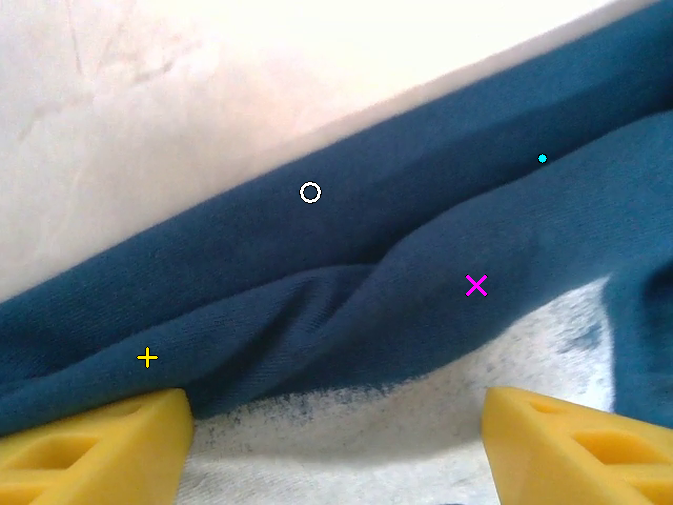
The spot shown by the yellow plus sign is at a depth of 7.8 cm.
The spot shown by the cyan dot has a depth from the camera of 9.8 cm.
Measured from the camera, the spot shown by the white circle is 8.8 cm away.
